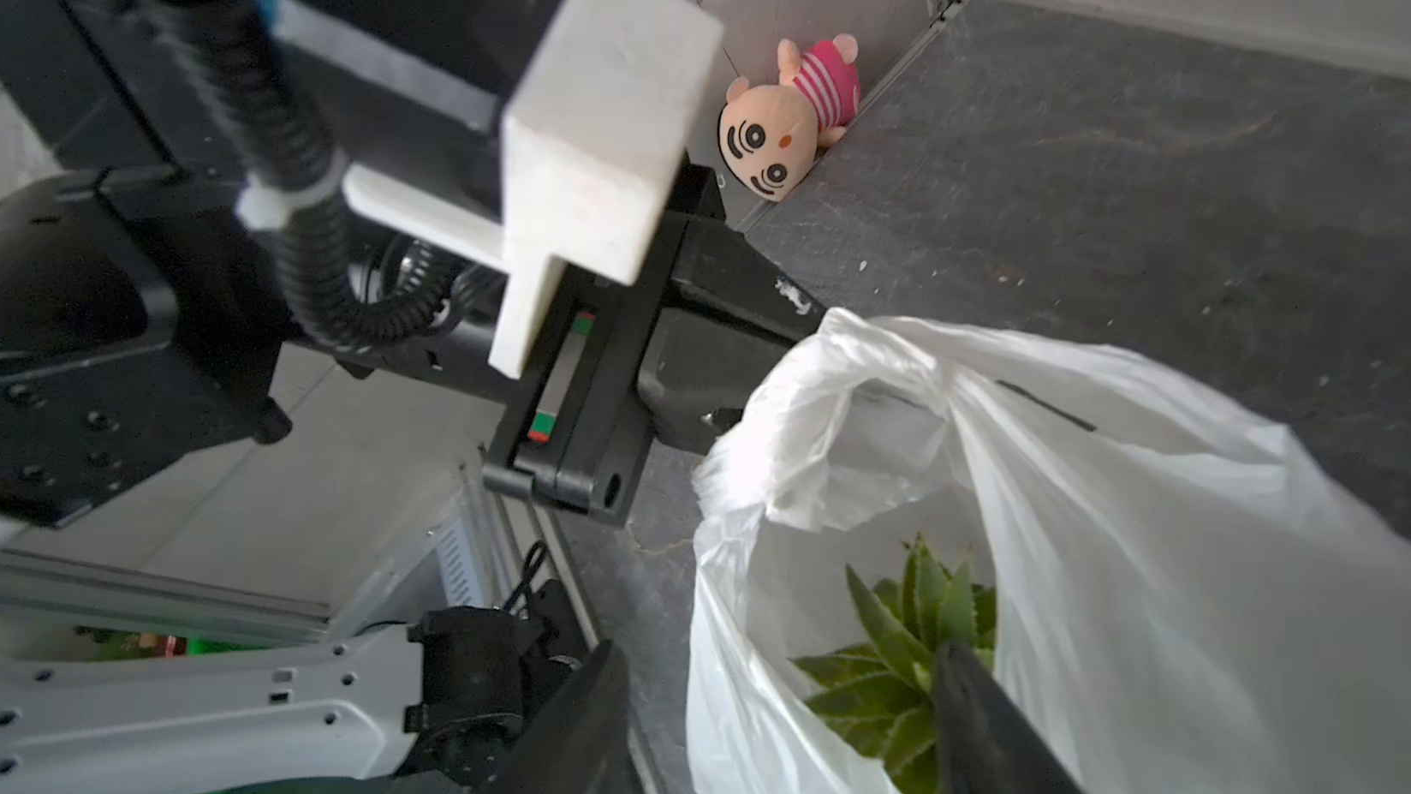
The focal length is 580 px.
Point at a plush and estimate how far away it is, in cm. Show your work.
Pixel: (782, 123)
Opposite edges: (731, 170), (852, 37)
Apparent size = sqrt((852 - 731)^2 + (170 - 37)^2) = 180 px
Real size ≈ 19.1 cm
Distance from the camera = focal length * real size / apparent size = 580 * 19.1 / 180 = 61.5 cm
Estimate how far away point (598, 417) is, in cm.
12.9
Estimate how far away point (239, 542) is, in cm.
57.1
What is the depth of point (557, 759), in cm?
6.9
